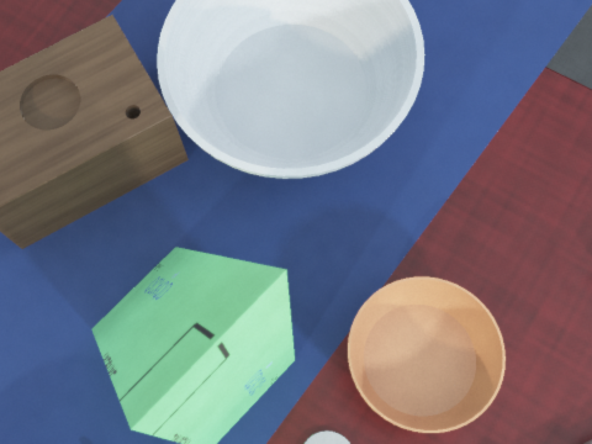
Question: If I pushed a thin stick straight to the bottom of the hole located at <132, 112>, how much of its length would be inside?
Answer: approximately 1.0cm

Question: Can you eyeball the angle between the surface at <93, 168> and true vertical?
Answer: approximately 0 degrees

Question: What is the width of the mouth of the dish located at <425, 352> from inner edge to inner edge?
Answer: approximately 6.3cm

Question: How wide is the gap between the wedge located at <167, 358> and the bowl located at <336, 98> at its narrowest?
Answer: approximately 4.1cm

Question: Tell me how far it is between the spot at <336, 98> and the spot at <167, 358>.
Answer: approximately 20.2cm

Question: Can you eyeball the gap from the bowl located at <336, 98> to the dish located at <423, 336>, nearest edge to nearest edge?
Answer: approximately 5.4cm

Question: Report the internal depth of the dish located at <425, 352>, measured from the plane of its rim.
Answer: approximately 1.9cm

